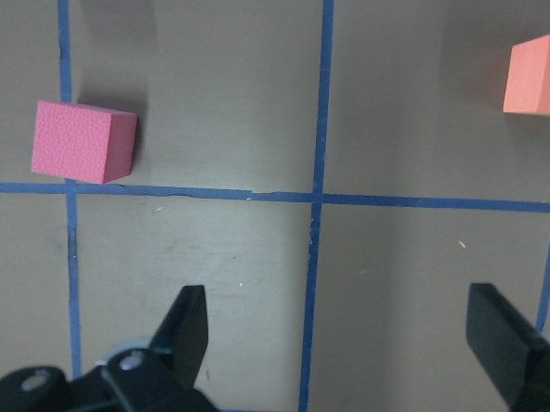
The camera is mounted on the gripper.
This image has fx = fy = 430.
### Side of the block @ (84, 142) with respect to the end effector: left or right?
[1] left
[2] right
1

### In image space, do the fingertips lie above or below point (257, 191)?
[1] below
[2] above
1

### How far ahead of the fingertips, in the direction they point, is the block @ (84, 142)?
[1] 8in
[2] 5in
1

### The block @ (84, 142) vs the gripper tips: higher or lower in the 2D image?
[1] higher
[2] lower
1

